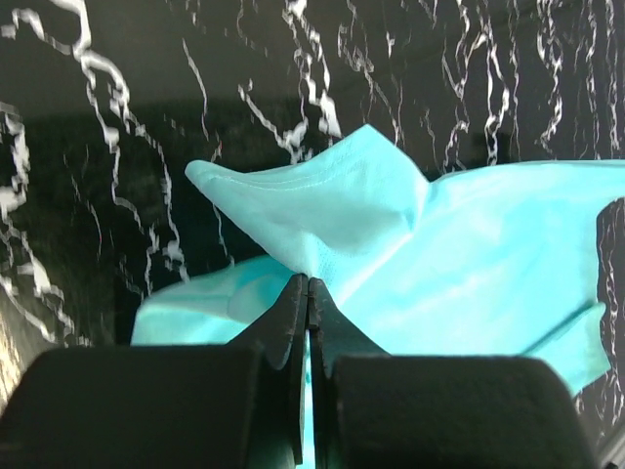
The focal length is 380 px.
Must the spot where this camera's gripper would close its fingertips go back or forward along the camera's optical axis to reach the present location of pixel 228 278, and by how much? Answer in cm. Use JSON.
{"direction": "forward", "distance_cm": 7.6}

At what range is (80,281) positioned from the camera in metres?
0.20

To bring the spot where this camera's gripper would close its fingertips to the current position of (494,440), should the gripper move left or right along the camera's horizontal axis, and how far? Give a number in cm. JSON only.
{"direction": "right", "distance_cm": 1.6}

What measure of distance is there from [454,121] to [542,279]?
231 millimetres

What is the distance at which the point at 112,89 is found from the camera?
19.6cm

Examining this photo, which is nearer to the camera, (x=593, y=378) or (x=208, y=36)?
(x=208, y=36)

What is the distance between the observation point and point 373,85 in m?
0.29

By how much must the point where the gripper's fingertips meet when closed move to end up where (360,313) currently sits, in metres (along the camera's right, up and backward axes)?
(0.039, -0.040, -0.153)

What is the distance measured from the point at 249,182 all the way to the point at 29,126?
0.360ft

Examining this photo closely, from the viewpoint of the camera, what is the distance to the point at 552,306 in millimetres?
458

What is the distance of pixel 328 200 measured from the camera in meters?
0.25

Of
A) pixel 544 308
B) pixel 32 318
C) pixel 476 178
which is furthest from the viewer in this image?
pixel 544 308

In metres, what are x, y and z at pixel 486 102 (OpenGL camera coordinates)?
(0.166, 0.131, -0.363)

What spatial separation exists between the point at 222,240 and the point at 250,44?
0.402ft

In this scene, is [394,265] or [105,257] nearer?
[105,257]

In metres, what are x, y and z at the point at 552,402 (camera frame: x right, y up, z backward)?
(0.020, -0.014, -0.032)

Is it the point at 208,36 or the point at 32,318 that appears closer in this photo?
the point at 32,318

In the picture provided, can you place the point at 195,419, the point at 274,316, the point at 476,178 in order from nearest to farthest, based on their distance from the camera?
the point at 195,419, the point at 274,316, the point at 476,178

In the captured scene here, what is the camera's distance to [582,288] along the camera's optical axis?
0.49 m

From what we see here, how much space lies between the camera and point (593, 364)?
514mm

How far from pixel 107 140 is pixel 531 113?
0.41 metres

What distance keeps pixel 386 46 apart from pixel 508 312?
0.988 ft

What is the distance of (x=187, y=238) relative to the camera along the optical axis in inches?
8.79

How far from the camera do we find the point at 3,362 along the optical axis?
0.18 metres

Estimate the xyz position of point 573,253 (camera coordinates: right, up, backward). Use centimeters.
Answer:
(32.5, -1.9, -47.1)

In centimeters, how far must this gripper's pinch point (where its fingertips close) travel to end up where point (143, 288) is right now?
11.3

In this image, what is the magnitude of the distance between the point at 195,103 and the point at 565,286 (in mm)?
477
